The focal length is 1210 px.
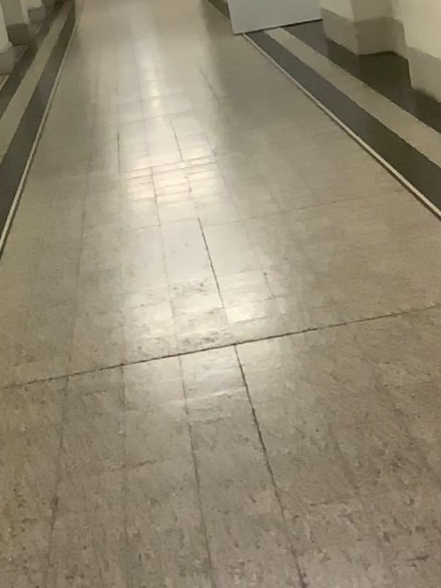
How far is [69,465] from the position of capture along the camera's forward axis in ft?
11.8

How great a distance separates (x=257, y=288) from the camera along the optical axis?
188 inches

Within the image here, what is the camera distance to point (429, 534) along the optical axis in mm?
2921

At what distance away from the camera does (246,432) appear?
142 inches

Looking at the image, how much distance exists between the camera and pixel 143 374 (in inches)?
164

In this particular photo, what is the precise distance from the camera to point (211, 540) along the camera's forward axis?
10.1 feet
